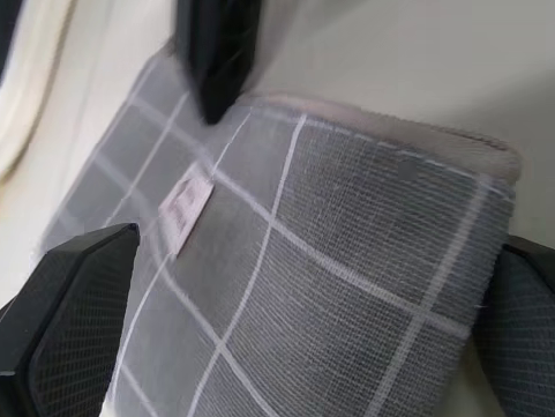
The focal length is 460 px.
The spot at column 25, row 53 sits deeper in the scene than the spot at column 394, row 400, by 30 cm.
The spot at column 46, row 6 sits deeper in the scene than the spot at column 58, row 370, by 33 cm.
The distance separating the spot at column 540, row 312 and the spot at column 394, row 400 is roughly 3 cm.
